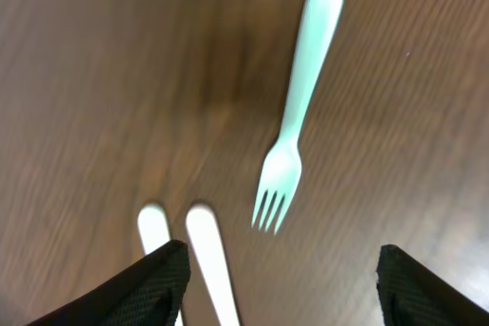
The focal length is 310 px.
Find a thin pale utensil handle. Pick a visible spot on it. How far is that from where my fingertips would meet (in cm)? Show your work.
Where the fingertips would meet: pixel (280, 267), depth: about 9.5 cm
Thin pale utensil handle: pixel (320, 21), depth: about 18.9 cm
Forward = object depth - fingertip depth = 18.9 - 9.5 = 9.4 cm
Right of the fingertips: about 2.4 cm
Down from the fingertips: about -11.7 cm
Straight-line distance = sqrt(forward^2 + right^2 + down^2) = sqrt(9.4^2 + 2.4^2 + (-11.7)^2) = 15.2 cm
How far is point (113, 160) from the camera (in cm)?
23.3
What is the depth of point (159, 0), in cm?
21.6
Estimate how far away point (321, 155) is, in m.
0.197
